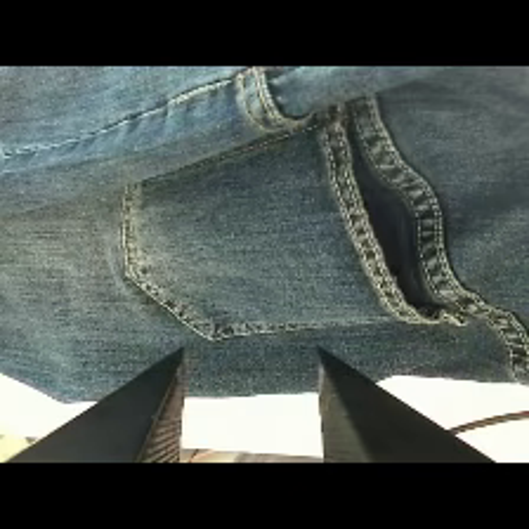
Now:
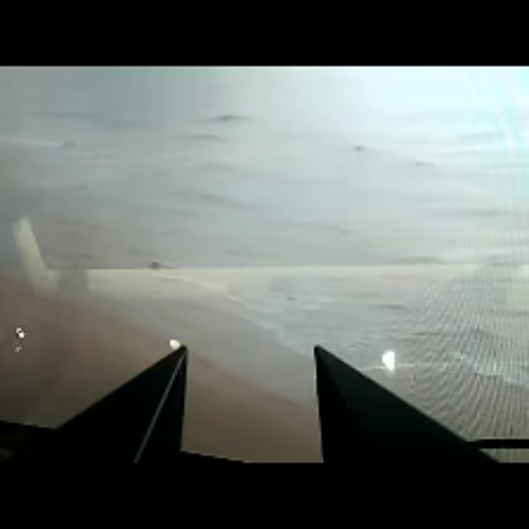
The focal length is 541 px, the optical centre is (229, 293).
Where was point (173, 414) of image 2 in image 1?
on the gripper
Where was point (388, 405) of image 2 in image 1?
on the gripper
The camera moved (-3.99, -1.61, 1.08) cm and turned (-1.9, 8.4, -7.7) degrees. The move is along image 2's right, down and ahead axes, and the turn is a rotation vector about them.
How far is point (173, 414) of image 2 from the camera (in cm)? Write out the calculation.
Match in image 1: it moves with the camera, so can't triangulate
Depth by eye ≈ 14.3 cm
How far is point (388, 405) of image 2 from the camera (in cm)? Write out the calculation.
Match in image 1: it moves with the camera, so can't triangulate
Depth by eye ≈ 12.5 cm
